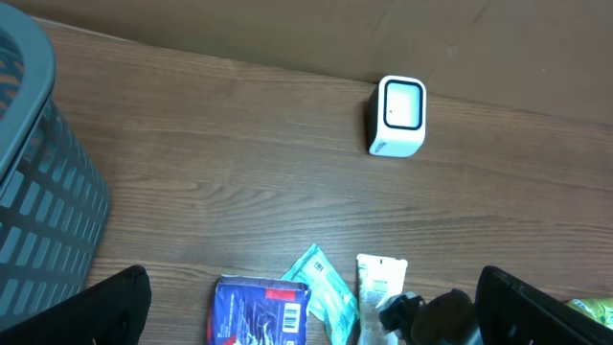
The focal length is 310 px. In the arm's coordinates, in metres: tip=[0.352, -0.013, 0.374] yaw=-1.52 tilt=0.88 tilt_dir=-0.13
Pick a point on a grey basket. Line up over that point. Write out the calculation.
Grey basket: at (54, 190)
Going straight down, the gripper lands at: (248, 301)
Error right in the picture ≈ -0.192 m
Error up in the picture ≈ 0.090 m
Picture right, in the arm's axes = (cos(yaw), sin(yaw)) = (cos(-1.52), sin(-1.52)) = (0.051, -0.999)
Picture up, in the arm's axes = (-sin(yaw), cos(yaw)) = (0.999, 0.051)
Move = error right × picture right + error up × picture up = -0.192 × (0.051, -0.999) + 0.090 × (0.999, 0.051) = (0.080, 0.196) m
Target = tip + move = (0.352, -0.013) + (0.080, 0.196) = (0.432, 0.183) m
Length of the move = √(0.080² + 0.196²) = 0.212 m
Lined up already (within 0.02 m)? 0.212 ≥ 0.02, so no
